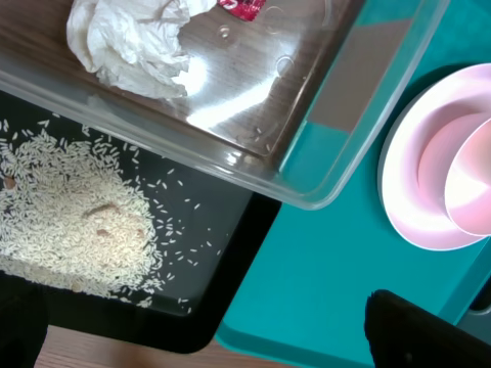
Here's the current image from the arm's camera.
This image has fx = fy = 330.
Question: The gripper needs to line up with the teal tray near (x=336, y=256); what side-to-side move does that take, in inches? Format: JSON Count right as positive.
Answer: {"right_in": 5.3}

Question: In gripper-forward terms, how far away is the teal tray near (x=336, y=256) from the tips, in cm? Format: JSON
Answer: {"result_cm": 21.2}

